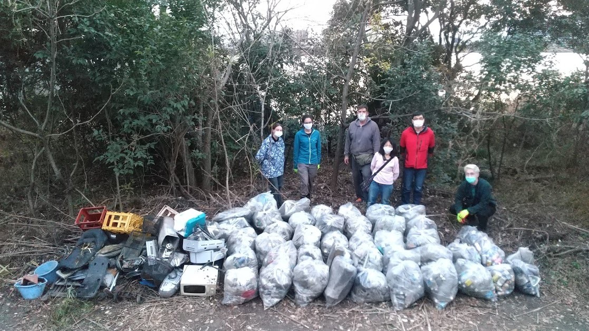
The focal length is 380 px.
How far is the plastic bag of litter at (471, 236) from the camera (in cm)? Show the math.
Opposite edges: (460, 229), (490, 239)
Real size ≈ 35.8 cm
Apparent size = √((490 − 460)² + (239 − 229)²) = 32 px
Distance = focal length × real size ÷ apparent size = 380 × 35.8 ÷ 32 = 425.1 cm
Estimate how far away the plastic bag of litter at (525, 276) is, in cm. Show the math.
Opposite edges: (512, 260), (539, 296)
Real size ≈ 44.3 cm
Apparent size = √((539 − 512)² + (296 − 260)²) = 45 px
Distance = focal length × real size ÷ apparent size = 380 × 44.3 ÷ 45 = 374.1 cm
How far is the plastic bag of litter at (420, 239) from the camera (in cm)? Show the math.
Opposite edges: (406, 239), (438, 233)
Real size ≈ 36.6 cm
Apparent size = √((438 − 406)² + (239 − 233)²) = 33 px
Distance = focal length × real size ÷ apparent size = 380 × 36.6 ÷ 33 = 421.5 cm
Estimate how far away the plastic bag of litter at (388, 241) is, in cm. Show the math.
Opposite edges: (374, 242), (404, 242)
Real size ≈ 32.9 cm
Apparent size = 404 − 374 = 30 px
Distance = focal length × real size ÷ apparent size = 380 × 32.9 ÷ 30 = 416.7 cm
